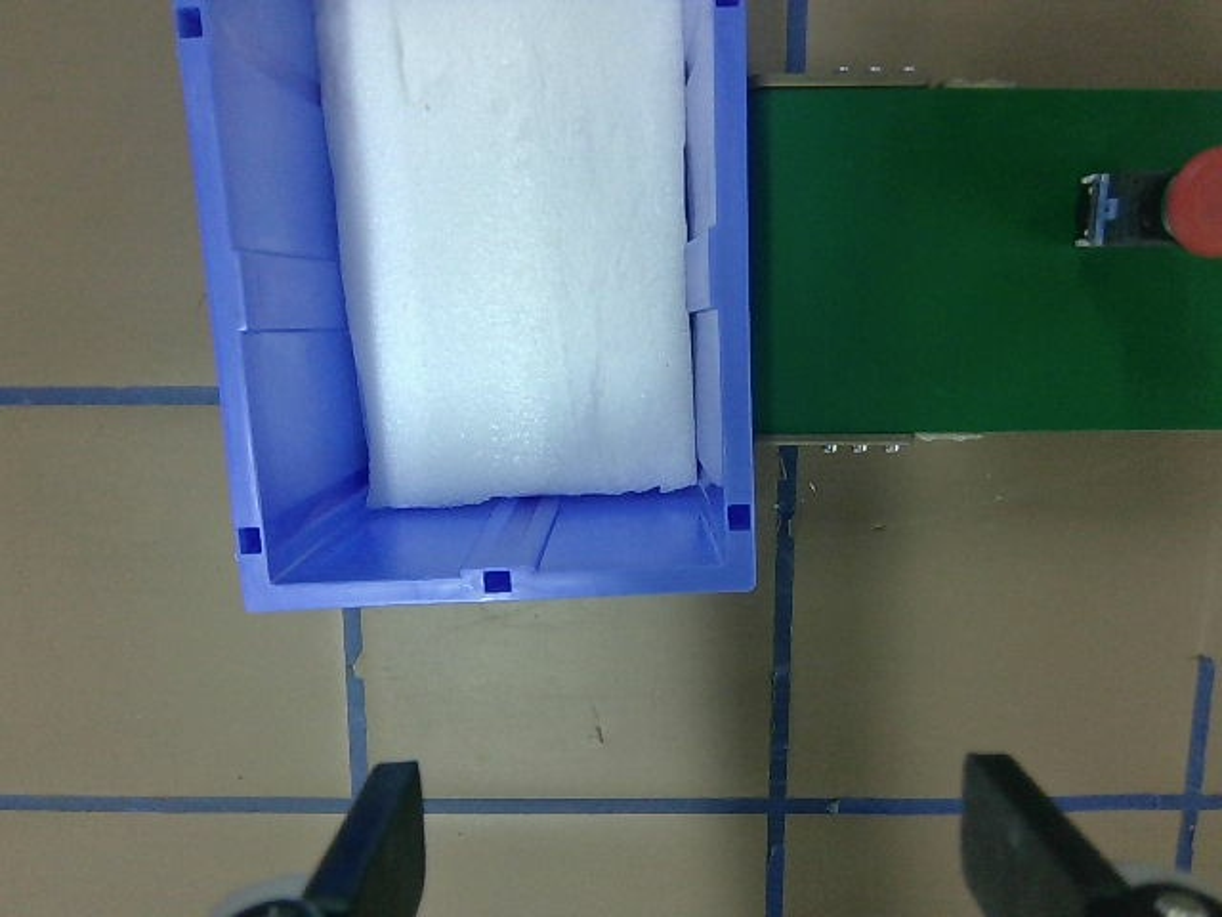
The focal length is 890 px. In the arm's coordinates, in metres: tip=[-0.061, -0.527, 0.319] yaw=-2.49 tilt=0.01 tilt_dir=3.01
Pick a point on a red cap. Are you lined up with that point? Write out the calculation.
Red cap: pixel (1194, 195)
Where the gripper would land: (646, 531)
Error right in the image ≈ 0.206 m
Error up in the image ≈ 0.131 m
Image right, in the arm's axes = (cos(yaw), sin(yaw)) = (cos(-2.49), sin(-2.49)) = (-0.795, -0.606)
Image up, in the arm's axes = (-sin(yaw), cos(yaw)) = (0.606, -0.795)
Move = error right · image right + error up · image up = 0.206 · (-0.795, -0.606) + 0.131 · (0.606, -0.795) = (-0.084, -0.229) m
Goal = tip + move = (-0.061, -0.527) + (-0.084, -0.229) = (-0.145, -0.756) m
Length of the move = √((-0.084)² + (-0.229)²) = 0.244 m
Lined up (within 0.02 m)? 0.244 ≥ 0.02, so no
